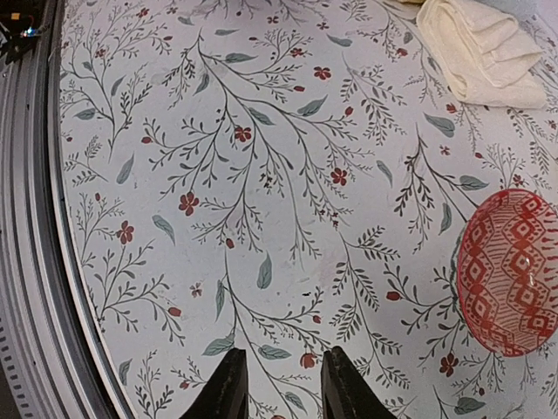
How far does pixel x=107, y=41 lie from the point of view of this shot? Approximately 292 millimeters
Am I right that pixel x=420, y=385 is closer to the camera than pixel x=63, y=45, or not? Yes
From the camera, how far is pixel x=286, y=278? Approximately 215 millimeters
